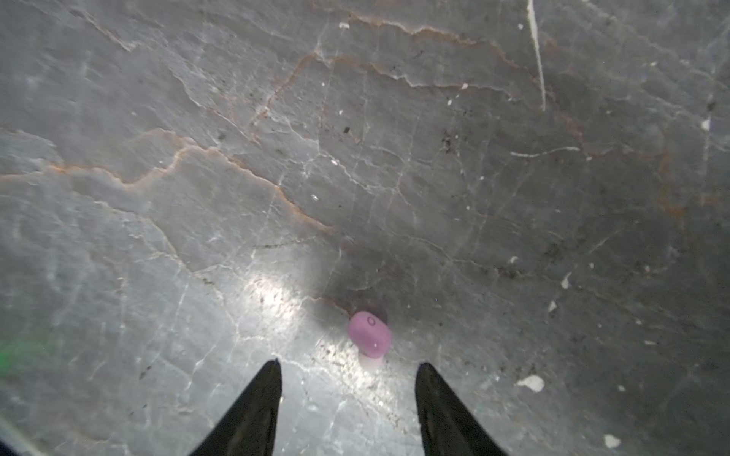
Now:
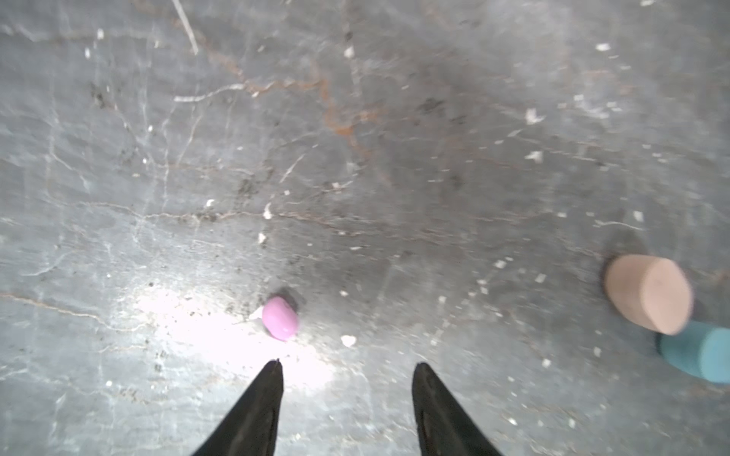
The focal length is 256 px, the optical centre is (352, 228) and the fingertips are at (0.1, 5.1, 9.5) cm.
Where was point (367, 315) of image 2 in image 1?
[641, 421]
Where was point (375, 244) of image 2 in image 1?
[674, 344]
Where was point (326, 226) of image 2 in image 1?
[624, 310]
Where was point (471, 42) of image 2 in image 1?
out of view
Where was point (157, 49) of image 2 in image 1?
[510, 103]
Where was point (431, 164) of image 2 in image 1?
out of view
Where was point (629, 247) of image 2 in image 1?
out of view
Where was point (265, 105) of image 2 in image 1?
[596, 171]
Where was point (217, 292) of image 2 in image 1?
[495, 349]
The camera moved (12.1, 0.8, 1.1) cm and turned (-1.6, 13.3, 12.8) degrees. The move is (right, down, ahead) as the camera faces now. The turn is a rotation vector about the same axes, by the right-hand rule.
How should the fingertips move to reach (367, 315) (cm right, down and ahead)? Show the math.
Match in image 1: (641, 421)
Lens distortion: small
Corrected for the turn = (641, 421) rotated by (1.6, -13.3, -12.8) degrees = (555, 325)
Disparity in x = 555 - 367 = 188 px
Pixels from centre = 555 - 352 = 203 px
Depth = (focal length * move right - pixels from centre * move ahead) / disparity = (256 * 12.1 - 203 * 1.1) / 188 = (3097.6 - 223.3) / 188 = 2874.3 / 188 = 15.3 cm
Right of the camera ~ 0.9 cm
Down from the camera ~ 4.9 cm
Offset = (right, down, depth) - fingertips = (0.9, 4.9, 15.3) - (0.1, 5.1, 9.5) = (0.8, -0.2, 5.8) cm
Between the fingers? no
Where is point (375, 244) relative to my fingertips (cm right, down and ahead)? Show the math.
Match in image 1: (674, 344)
Lens distortion: small
Corrected for the turn = (674, 344) rotated by (1.6, -13.3, -12.8) degrees = (564, 260)
Disparity in x = 564 - 375 = 189 px
Pixels from centre = 564 - 352 = 212 px
Depth = (focal length * move right - pixels from centre * move ahead) / disparity = (256 * 12.1 - 212 * 1.1) / 189 = (3097.6 - 233.2) / 189 = 2864.4 / 189 = 15.2 cm
Right of the camera = (x - centre x) * depth / focal length = (375 - 352) * 15.2 / 256 = 1.4 cm
Down from the camera = (y - centre y) * depth / focal length = (244 - 228) * 15.2 / 256 = 0.9 cm
Offset = (right, down, depth) - fingertips = (1.4, 0.9, 15.2) - (0.1, 5.1, 9.5) = (1.3, -4.2, 5.7) cm
Between the fingers? no
